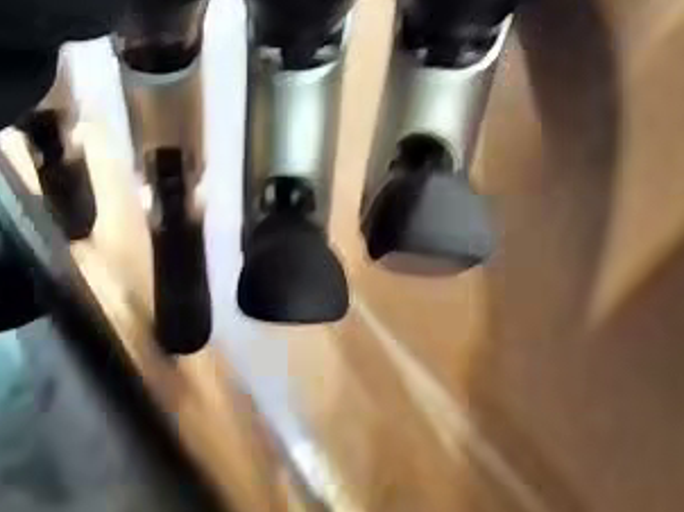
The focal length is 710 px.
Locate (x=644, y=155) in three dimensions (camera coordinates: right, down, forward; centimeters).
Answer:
(3.5, -1.1, 9.5)

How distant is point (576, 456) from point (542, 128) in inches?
1.72

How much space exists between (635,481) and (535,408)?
0.015 metres

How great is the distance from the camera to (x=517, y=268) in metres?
0.106

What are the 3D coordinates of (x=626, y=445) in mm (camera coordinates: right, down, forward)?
(34, 23, 91)

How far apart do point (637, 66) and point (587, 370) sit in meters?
0.037

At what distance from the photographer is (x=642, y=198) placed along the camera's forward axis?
9.4 centimetres

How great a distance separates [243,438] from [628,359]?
62 mm

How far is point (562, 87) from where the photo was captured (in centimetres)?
10.4

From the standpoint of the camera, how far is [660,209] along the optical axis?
0.304 ft

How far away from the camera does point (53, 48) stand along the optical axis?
0.060 metres

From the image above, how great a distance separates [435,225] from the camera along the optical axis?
9.3cm

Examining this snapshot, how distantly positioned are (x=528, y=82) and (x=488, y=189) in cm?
1.5

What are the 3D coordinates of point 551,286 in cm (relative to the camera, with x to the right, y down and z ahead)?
(2.7, 0.4, 10.2)

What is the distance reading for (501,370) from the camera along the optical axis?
10.6cm

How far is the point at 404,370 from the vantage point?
0.383 feet

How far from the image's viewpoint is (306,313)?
0.098 metres
